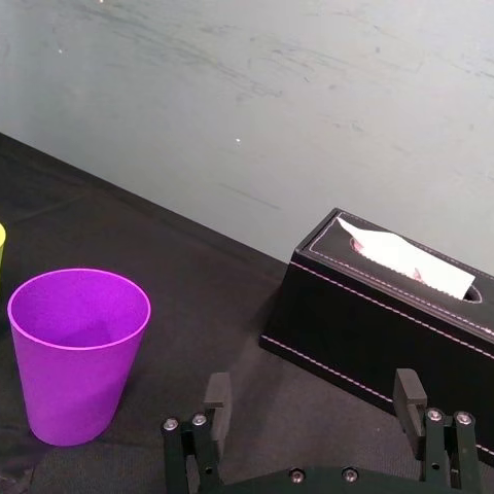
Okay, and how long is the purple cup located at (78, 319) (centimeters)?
around 9.3 cm
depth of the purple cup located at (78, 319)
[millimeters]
around 234 mm
